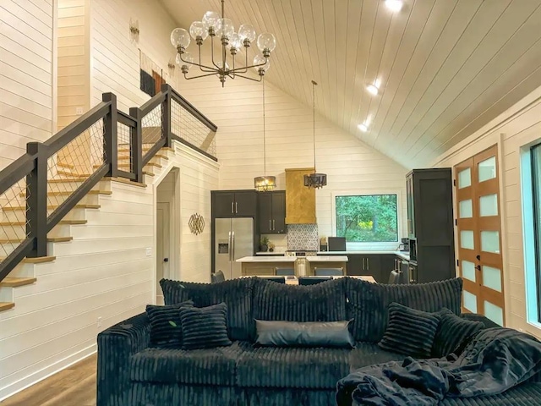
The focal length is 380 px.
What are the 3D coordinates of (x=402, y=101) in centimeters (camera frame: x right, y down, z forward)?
(167, -128, 475)

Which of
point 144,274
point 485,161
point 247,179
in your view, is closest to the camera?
point 485,161

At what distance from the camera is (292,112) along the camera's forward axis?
351 inches

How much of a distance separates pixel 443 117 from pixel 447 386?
3566mm

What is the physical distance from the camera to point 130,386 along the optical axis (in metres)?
2.74

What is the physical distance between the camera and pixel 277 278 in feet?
14.0

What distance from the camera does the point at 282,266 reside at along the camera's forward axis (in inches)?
237

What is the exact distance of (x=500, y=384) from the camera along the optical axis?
1901 millimetres

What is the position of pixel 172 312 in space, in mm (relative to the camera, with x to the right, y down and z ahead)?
(-810, 908, 3121)

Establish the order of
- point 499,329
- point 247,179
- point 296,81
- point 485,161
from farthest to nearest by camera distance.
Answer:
point 247,179, point 296,81, point 485,161, point 499,329

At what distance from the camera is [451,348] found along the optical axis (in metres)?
2.52

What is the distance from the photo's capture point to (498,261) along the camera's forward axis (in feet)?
13.0

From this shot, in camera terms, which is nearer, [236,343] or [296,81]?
[236,343]

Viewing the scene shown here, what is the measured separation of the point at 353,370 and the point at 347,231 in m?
6.19

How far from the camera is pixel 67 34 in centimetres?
602

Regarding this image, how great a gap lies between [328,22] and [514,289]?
10.8ft

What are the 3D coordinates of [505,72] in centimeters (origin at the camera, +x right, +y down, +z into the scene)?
(185, -103, 296)

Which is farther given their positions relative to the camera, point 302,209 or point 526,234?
point 302,209

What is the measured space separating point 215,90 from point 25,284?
6775 millimetres

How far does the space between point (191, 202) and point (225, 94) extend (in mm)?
3178

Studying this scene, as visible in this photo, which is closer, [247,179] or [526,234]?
[526,234]

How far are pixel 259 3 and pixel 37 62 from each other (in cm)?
301

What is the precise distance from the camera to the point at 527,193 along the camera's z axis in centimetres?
338
